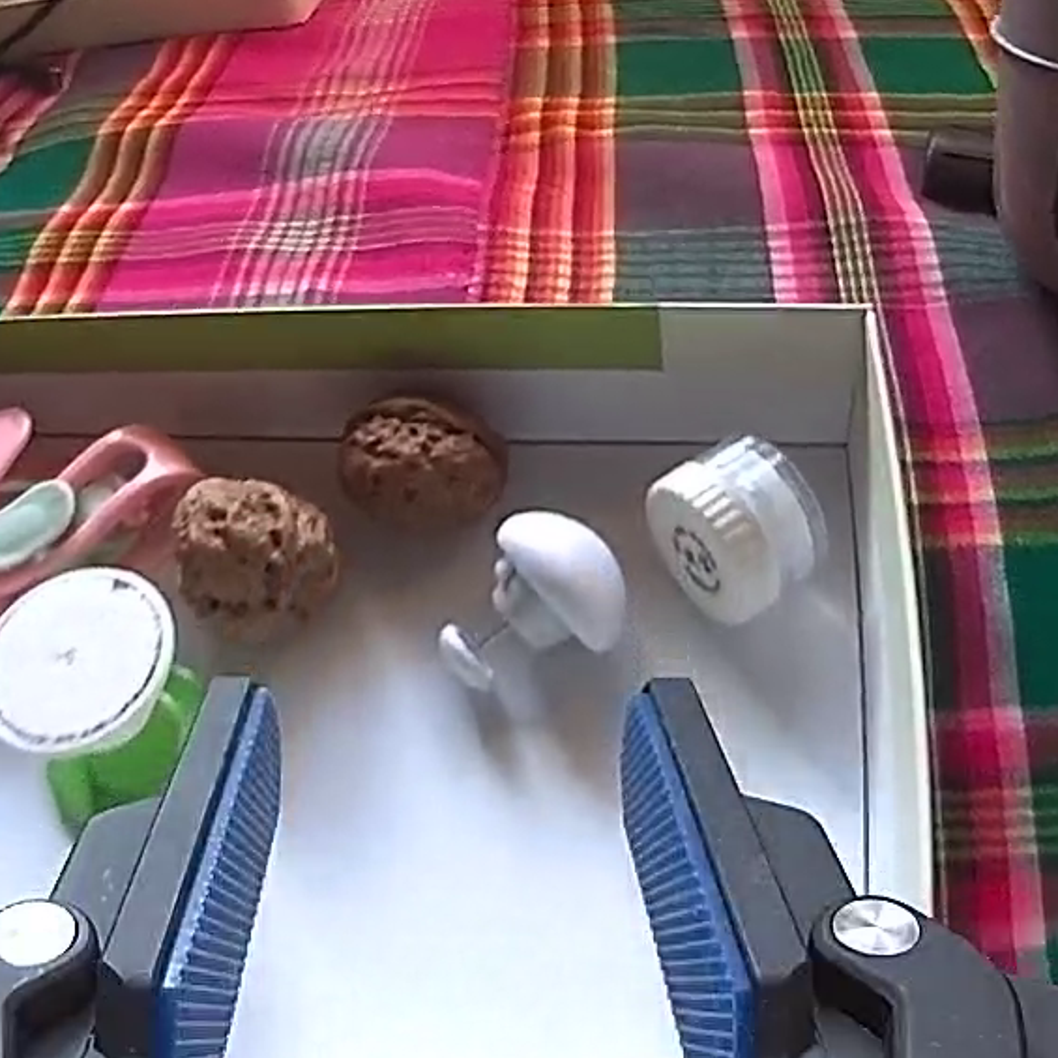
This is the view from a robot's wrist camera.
Splitting the picture with one vertical line so the white knob and the white ribbed cap located at [725, 530] land on different sides, which side gets the white knob: right or left?
a. right b. left
b. left
Suppose the white ribbed cap located at [725, 530] and the white knob swapped positions. From the camera's view, which side of the white ribbed cap located at [725, 530] would the white knob sit on, left or right?
a. left b. right
b. right
